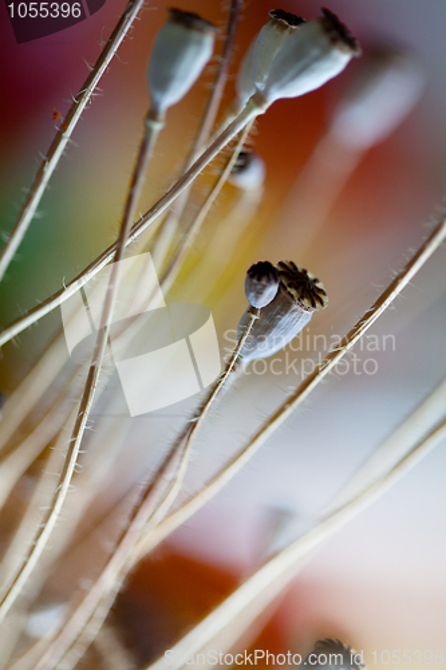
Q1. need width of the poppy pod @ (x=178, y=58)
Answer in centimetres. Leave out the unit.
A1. 0.8

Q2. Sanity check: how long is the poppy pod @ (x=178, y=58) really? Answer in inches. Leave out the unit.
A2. 0.7

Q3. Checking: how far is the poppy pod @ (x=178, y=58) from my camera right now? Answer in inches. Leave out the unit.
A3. 3.4

